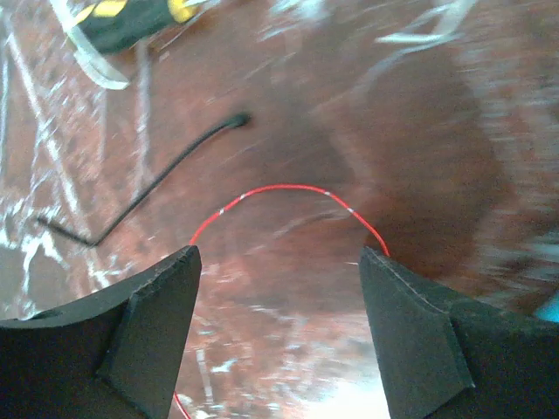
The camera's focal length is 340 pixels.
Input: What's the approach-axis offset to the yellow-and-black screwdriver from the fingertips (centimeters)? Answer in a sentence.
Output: The forward offset of the yellow-and-black screwdriver from the gripper's fingertips along the gripper's pointing direction is 11.5 centimetres.
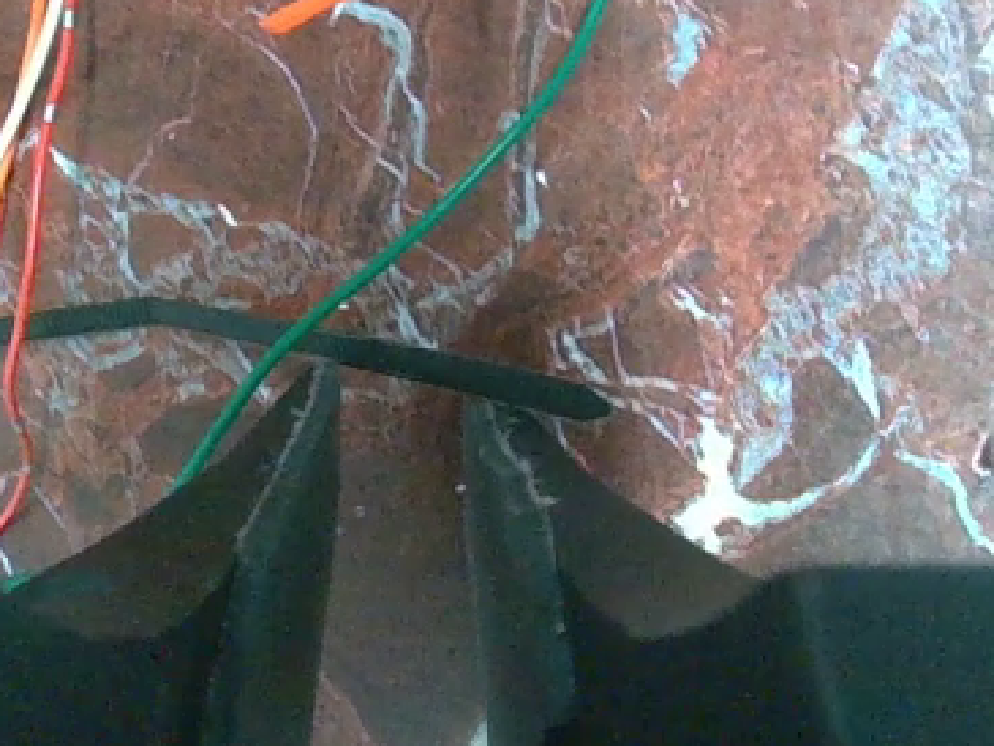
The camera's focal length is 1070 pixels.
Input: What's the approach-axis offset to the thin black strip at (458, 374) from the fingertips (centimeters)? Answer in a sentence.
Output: The forward offset of the thin black strip at (458, 374) from the gripper's fingertips along the gripper's pointing direction is 0.5 centimetres.
